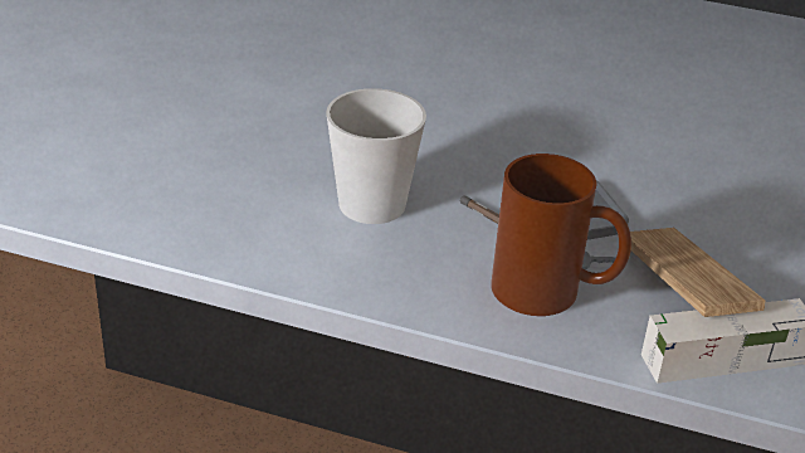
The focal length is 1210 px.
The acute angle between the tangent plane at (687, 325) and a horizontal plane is 0°.
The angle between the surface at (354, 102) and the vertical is 8°.
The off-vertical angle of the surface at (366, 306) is 90°.
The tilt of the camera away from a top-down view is 54°.
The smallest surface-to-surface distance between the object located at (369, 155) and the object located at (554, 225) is 10.0 centimetres.
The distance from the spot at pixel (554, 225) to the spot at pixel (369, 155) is 18.4 centimetres.
